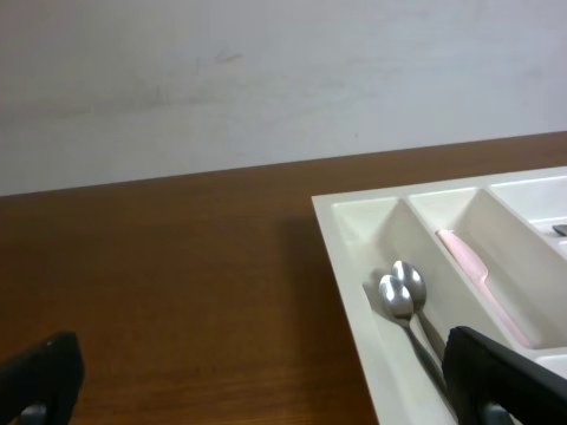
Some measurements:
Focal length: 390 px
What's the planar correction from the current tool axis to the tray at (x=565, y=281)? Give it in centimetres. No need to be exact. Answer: The alignment correction needed for the tray at (x=565, y=281) in the gripper's frame is 22 centimeters right and 10 centimeters down.
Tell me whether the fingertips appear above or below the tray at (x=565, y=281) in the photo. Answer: The fingertips appear below the tray at (x=565, y=281) in the photo.
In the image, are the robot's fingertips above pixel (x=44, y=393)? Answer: Yes.
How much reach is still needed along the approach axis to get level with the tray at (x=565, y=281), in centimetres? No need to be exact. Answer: The remaining forward travel before the fingers are even with the tray at (x=565, y=281) is 16 centimeters.
